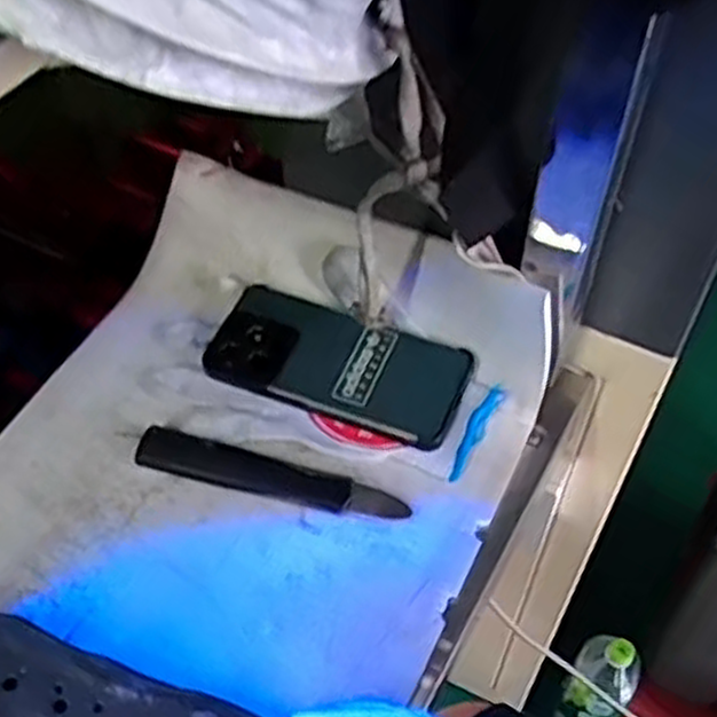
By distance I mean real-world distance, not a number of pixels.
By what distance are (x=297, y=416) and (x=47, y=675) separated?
8.52 inches

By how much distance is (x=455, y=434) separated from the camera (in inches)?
22.50

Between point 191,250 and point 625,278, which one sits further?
point 191,250

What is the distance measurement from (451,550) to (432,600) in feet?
0.12

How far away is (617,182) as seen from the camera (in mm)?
521

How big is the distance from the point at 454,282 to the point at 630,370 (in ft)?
0.47

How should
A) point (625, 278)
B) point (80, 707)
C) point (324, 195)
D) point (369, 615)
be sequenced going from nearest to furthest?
point (80, 707) < point (369, 615) < point (625, 278) < point (324, 195)

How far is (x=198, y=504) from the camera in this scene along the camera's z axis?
54.5cm

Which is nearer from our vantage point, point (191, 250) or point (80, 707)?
point (80, 707)

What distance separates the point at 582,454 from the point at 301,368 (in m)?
0.25

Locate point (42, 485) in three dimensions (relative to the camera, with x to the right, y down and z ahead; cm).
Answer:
(-18.8, 7.7, 54.9)

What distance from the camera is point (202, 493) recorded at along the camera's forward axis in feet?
1.80

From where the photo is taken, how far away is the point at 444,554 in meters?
0.52

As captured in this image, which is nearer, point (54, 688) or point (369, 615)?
point (54, 688)

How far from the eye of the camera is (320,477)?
0.55m

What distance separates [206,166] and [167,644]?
34.0 centimetres

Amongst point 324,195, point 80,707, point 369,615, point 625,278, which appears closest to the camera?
point 80,707

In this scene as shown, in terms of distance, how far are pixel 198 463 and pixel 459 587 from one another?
17.7 centimetres

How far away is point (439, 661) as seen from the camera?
1.621 ft

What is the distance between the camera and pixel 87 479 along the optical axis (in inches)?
21.85

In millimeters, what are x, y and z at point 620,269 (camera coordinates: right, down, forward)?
(171, -57, 586)

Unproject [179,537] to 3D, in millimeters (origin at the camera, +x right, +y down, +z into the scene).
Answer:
(-106, 107, 534)

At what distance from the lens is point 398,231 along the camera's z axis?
0.63 metres
